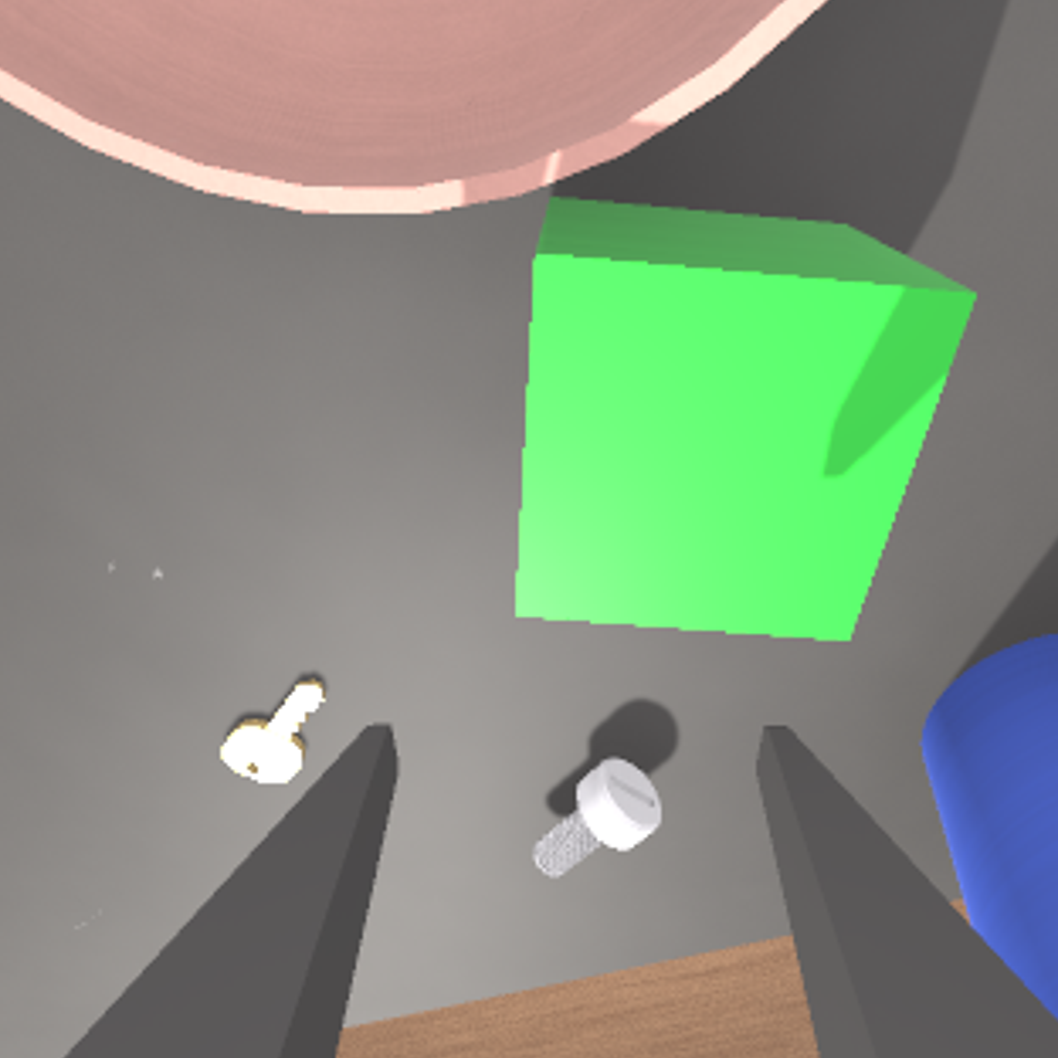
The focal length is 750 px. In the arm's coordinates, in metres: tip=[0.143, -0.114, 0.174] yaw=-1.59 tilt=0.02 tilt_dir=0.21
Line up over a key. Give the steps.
Key: pixel (272, 737)
Spot straight below the gripper: (578, 478)
Gap right in the picture ≈ -0.085 m
Gap up in the picture ≈ -0.078 m
Picture right, in the arm's axes = (cos(yaw), sin(yaw)) = (cos(-1.59), sin(-1.59)) = (-0.019, -1.000)
Picture up, in the arm's axes = (-sin(yaw), cos(yaw)) = (1.000, -0.019)
Move = gap right · picture right + gap up · picture up = -0.085 · (-0.019, -1.000) + (-0.078) · (1.000, -0.019) = (-0.076, 0.086) m
New position = tip + move = (0.143, -0.114) + (-0.076, 0.086) = (0.067, -0.028) m
Length of the move = √((-0.076)² + 0.086²) = 0.115 m
Lined up already (within 0.02 m)? 0.115 ≥ 0.02, so no
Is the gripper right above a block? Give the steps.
Block: pixel (720, 415)
Spot straight below the gripper: (578, 478)
Gap right in the picture ≈ 0.019 m
Gap up in the picture ≈ 0.035 m
Picture right, in the arm's axes = (cos(yaw), sin(yaw)) = (cos(-1.59), sin(-1.59)) = (-0.019, -1.000)
Picture up, in the arm's axes = (-sin(yaw), cos(yaw)) = (1.000, -0.019)
Move = gap right · picture right + gap up · picture up = 0.019 · (-0.019, -1.000) + 0.035 · (1.000, -0.019) = (0.035, -0.020) m
New position = tip + move = (0.143, -0.114) + (0.035, -0.020) = (0.178, -0.134) m
Length of the move = √(0.035² + (-0.020)²) = 0.040 m
Lined up (within 0.02 m)? 0.040 ≥ 0.02, so no
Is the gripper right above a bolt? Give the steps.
Bolt: pixel (608, 812)
Spot straight below the gripper: (578, 478)
Gap right in the picture ≈ 0.008 m
Gap up in the picture ≈ -0.087 m
Picture right, in the arm's axes = (cos(yaw), sin(yaw)) = (cos(-1.59), sin(-1.59)) = (-0.019, -1.000)
Picture up, in the arm's axes = (-sin(yaw), cos(yaw)) = (1.000, -0.019)
Move = gap right · picture right + gap up · picture up = 0.008 · (-0.019, -1.000) + (-0.087) · (1.000, -0.019) = (-0.087, -0.006) m
New position = tip + move = (0.143, -0.114) + (-0.087, -0.006) = (0.056, -0.120) m
Length of the move = √((-0.087)² + (-0.006)²) = 0.087 m
Lined up (within 0.02 m)? 0.087 ≥ 0.02, so no
